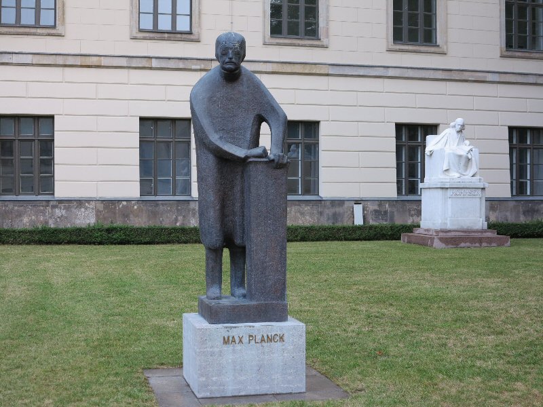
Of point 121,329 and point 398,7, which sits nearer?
point 121,329

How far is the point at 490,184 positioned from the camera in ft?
93.7

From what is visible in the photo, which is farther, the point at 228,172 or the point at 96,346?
the point at 96,346

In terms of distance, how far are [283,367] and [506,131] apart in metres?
23.5

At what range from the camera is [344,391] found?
733cm

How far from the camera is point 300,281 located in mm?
14258

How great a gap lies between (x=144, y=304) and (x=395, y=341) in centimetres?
404

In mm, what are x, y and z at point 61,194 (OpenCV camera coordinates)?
(-6428, -280, 25125)

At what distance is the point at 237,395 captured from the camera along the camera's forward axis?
278 inches

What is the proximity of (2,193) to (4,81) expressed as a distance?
3.42m

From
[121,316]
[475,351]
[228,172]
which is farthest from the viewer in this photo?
[121,316]

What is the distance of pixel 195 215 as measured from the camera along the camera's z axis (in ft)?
84.2

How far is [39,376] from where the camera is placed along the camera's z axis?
779 cm

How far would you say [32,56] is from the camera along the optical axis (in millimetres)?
24859

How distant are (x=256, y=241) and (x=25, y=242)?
16.1 meters

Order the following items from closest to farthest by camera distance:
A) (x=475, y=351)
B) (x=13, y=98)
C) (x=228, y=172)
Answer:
(x=228, y=172), (x=475, y=351), (x=13, y=98)

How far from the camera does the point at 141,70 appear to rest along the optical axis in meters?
25.7

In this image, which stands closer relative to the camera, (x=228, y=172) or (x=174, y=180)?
(x=228, y=172)

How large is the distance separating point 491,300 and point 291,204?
48.4 ft

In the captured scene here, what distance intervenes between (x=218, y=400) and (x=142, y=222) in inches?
743

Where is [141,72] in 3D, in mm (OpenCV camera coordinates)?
(-4071, -4114, 25719)

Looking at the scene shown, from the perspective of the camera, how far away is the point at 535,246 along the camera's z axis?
854 inches

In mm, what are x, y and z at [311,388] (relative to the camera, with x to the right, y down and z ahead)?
(365, 1670, 7414)
